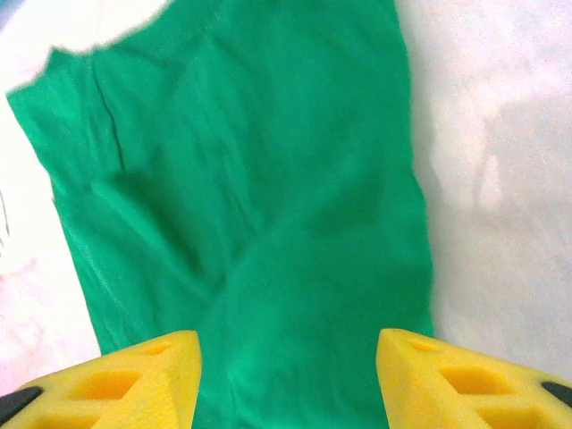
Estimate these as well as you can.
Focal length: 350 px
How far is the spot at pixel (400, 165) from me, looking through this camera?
11.6 cm
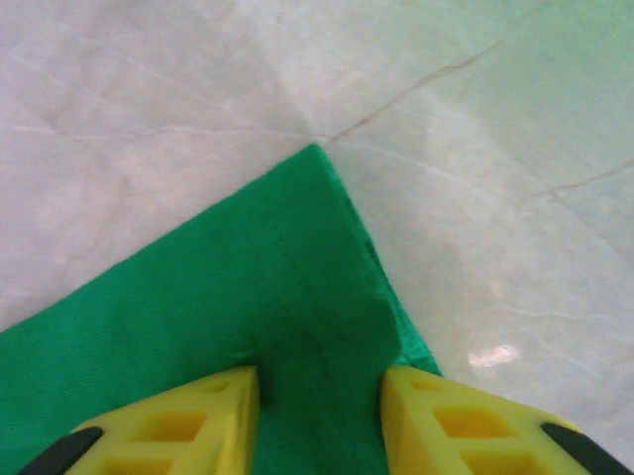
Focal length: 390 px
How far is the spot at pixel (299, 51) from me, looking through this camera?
8.1 cm
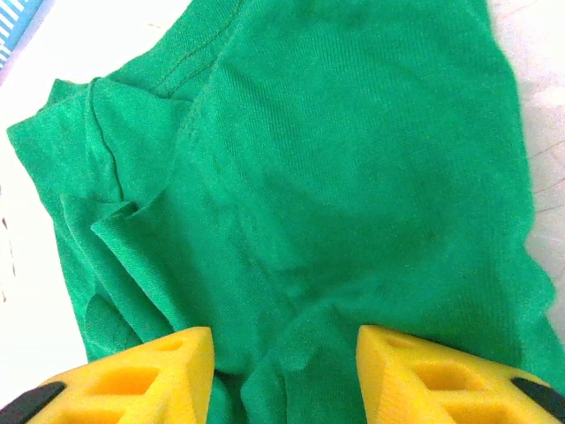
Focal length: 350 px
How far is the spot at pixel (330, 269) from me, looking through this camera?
9.0 cm
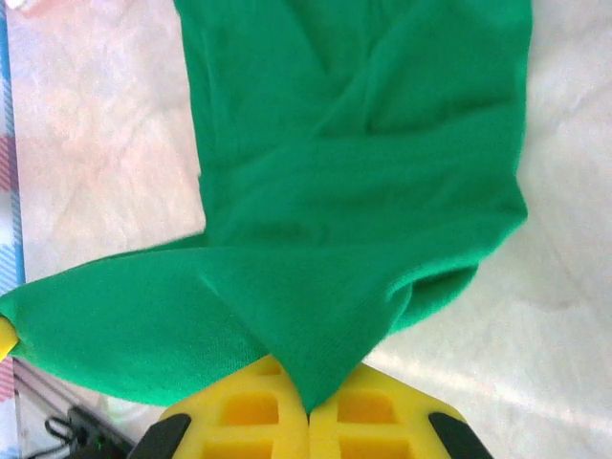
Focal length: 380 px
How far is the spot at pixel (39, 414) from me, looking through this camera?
57.9 cm
